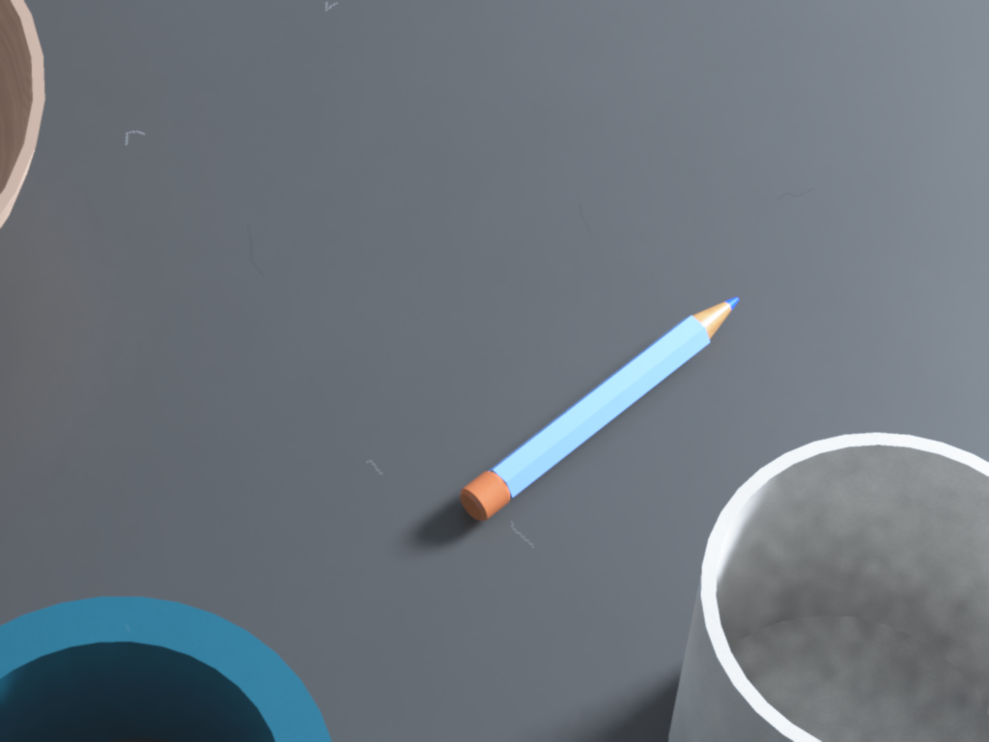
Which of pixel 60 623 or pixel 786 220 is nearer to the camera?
pixel 60 623

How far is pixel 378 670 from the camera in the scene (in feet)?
1.83

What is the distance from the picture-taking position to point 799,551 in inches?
21.09

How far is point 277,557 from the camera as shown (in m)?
0.57

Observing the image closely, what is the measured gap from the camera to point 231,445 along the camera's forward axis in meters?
0.59

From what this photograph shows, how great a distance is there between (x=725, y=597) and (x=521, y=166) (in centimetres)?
16.8

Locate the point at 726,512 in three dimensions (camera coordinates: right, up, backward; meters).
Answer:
(0.049, -0.030, -0.491)

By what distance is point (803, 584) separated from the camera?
0.55m

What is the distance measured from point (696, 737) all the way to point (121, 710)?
0.13m

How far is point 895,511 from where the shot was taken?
20.61 inches

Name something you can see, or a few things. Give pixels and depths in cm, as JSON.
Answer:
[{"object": "pencil", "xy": [591, 413], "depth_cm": 59.0}]

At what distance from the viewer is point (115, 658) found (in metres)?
0.51

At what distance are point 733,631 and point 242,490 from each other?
128mm

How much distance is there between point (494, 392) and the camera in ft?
1.98

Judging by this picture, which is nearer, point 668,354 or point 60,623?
point 60,623

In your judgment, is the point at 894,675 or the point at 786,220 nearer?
the point at 894,675

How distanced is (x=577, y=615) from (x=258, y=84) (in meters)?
0.19

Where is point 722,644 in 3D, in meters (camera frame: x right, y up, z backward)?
(0.046, -0.056, -0.474)
